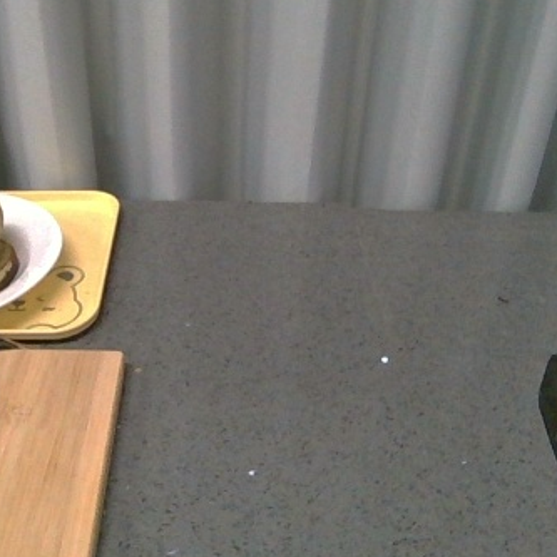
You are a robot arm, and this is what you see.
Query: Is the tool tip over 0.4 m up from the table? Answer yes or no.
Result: No.
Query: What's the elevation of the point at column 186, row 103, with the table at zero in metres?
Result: 0.107 m.
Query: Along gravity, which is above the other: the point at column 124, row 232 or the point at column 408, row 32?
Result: The point at column 408, row 32.
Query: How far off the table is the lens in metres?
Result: 0.338 m.
